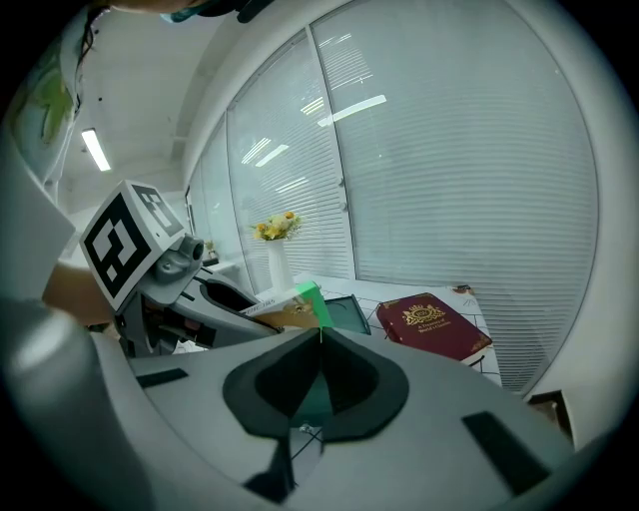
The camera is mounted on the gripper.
depth at the surface at [188, 322] (m)	0.089
range delta the surface at [270, 150] minus the surface at [375, 271] (m)	0.186
farther from camera (the surface at [349, 214] vs the surface at [389, 315])	surface at [349, 214]
the surface at [231, 369] vs the surface at [426, 241] nearer camera	surface at [231, 369]
line length the surface at [349, 214] to the surface at [270, 150] (m)	0.677
direct distance the surface at [188, 322]–the surface at [389, 315] (m)	0.357
